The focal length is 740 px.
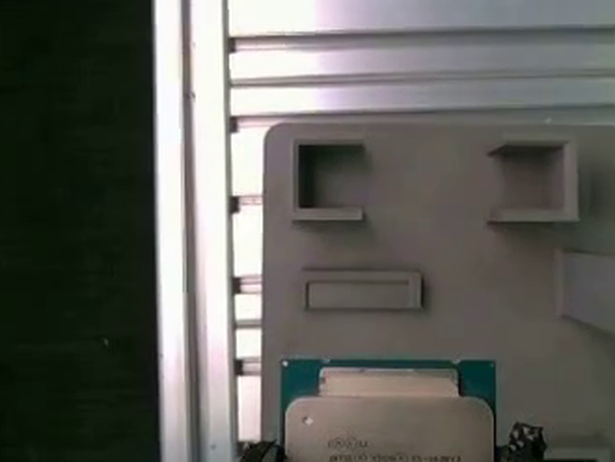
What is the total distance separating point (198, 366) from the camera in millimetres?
373

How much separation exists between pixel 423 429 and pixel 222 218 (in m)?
0.230

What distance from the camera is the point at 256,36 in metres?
0.368

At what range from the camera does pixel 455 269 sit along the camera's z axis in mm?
357

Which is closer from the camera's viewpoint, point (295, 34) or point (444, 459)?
point (444, 459)

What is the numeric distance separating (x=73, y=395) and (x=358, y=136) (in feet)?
3.410

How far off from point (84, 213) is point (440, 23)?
3.168 ft

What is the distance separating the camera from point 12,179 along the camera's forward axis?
123.0 centimetres

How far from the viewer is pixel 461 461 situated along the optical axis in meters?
0.151

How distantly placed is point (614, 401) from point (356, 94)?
19.5cm

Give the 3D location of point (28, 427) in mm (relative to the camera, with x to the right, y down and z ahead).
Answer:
(-449, 316, 1235)

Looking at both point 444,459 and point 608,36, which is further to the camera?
point 608,36

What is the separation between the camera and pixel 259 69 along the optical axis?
0.367m

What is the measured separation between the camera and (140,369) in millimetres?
1219

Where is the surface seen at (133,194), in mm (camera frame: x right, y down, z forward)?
(-282, -61, 1217)

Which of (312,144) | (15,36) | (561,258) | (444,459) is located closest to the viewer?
(444,459)

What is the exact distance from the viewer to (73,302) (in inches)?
48.27

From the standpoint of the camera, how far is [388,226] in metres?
0.358

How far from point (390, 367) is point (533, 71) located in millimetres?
242

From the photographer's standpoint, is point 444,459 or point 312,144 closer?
point 444,459

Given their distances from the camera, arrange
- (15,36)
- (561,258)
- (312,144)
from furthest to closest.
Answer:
(15,36) → (561,258) → (312,144)

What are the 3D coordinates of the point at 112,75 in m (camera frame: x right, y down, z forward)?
(-0.319, -0.257, 1.214)

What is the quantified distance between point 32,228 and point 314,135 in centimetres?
101.2
